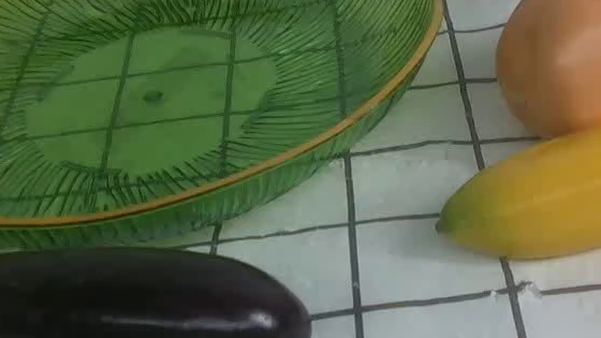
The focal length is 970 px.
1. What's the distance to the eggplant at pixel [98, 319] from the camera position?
269 mm.
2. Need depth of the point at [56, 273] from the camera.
281 mm.
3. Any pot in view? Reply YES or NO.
NO.
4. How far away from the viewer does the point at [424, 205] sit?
339 mm.
